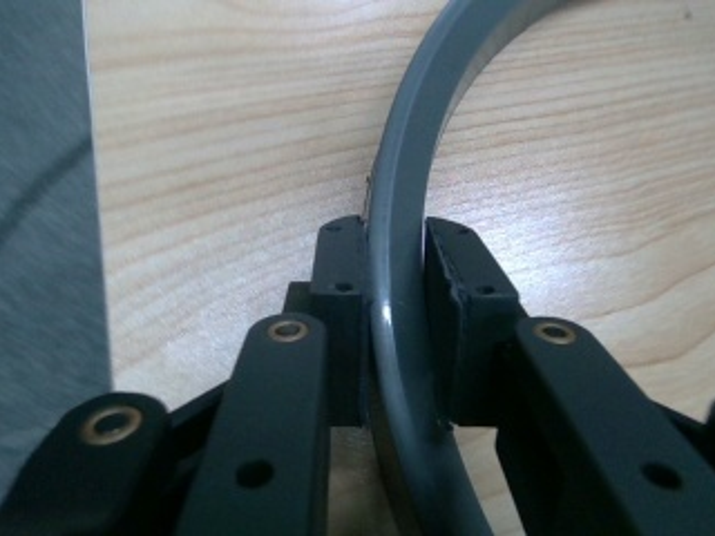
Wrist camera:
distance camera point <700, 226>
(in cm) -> 12.8 cm.
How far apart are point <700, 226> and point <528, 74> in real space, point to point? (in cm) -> 6.3 cm.
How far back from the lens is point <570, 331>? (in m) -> 0.073 m.
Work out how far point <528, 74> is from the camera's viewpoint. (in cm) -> 13.9 cm.
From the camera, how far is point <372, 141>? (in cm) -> 12.7 cm.
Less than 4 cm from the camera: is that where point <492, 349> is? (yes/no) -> No.
